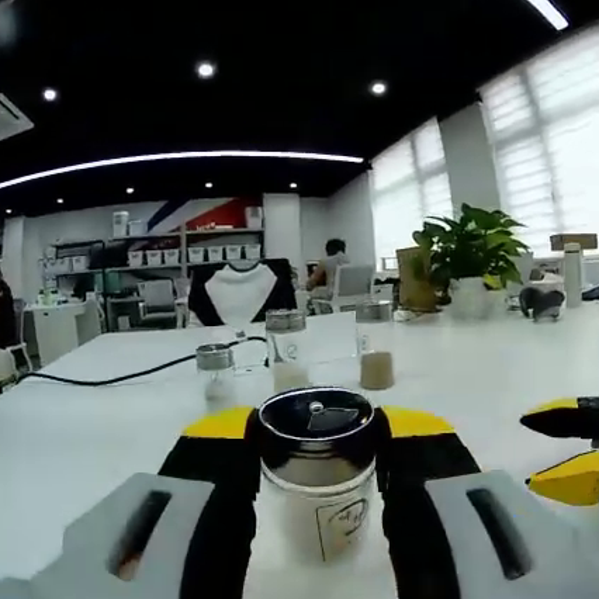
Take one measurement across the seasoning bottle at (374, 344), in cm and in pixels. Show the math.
True size ≈ 4.9 cm
Opposite edges: (358, 345), (393, 344)
Size in pixels = √((393 - 358)² + (345 - 344)²) = 35 px
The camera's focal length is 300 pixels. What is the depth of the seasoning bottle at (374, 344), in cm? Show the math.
Depth = focal length · true size / size in pixels = 300 · 4.9 / 35 = 42.0 cm
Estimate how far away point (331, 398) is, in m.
0.115
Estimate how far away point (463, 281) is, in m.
0.817
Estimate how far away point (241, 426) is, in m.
0.089
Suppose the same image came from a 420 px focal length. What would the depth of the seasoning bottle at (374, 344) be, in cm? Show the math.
Depth = focal length · true size / size in pixels = 420 · 4.9 / 35 = 58.8 cm
